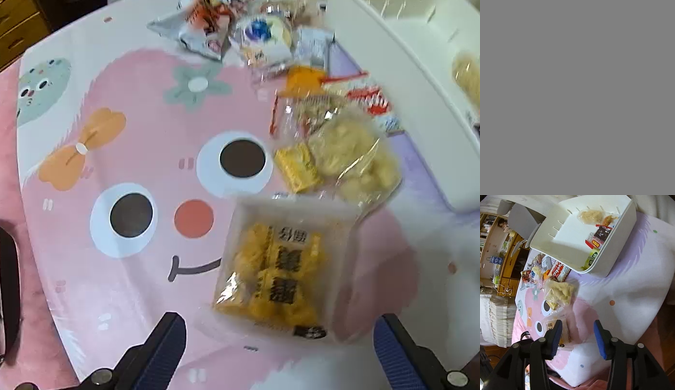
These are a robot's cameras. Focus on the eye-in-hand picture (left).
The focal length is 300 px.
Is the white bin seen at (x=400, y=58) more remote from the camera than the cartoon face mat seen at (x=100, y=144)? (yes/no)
No.
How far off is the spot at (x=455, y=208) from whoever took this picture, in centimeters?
Around 24.4 centimeters.
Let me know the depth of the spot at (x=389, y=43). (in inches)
Close to 9.5 inches.
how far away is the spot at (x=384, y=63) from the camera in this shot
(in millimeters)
Around 264 millimeters.
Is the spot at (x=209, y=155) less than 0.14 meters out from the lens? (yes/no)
No.
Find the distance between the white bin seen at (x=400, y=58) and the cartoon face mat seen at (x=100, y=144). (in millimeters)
Around 307 millimeters, point to point.
